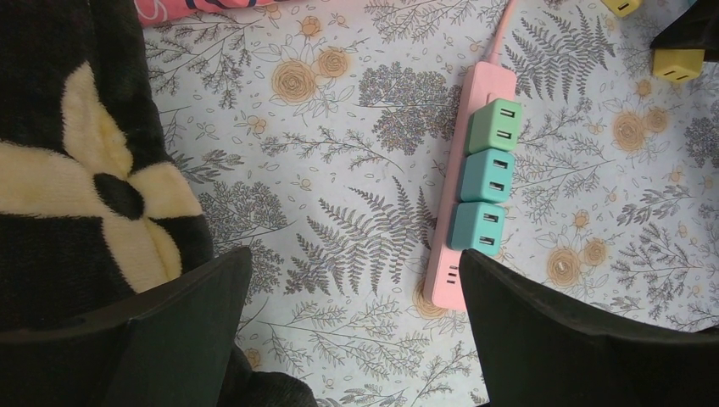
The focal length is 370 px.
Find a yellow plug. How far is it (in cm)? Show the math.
Location: (677, 63)
Opposite edges: (678, 49), (678, 82)
Span in the image = 82 − 49 = 33 px
Actual span ≈ 3.5 cm
Distance from the camera = focal length × actual span ÷ span in the image = 370 × 3.5 ÷ 33 = 39.2 cm
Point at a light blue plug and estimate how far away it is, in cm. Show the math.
Location: (487, 170)
Opposite edges: (482, 200), (491, 148)
Span in the image = √((491 − 482)² + (200 − 148)²) = 53 px
Actual span ≈ 4.1 cm
Distance from the camera = focal length × actual span ÷ span in the image = 370 × 4.1 ÷ 53 = 28.6 cm
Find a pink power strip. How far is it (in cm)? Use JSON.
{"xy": [490, 80], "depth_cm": 33.8}
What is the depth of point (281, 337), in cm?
31.7
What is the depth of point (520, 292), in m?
0.095
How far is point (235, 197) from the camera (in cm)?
31.5
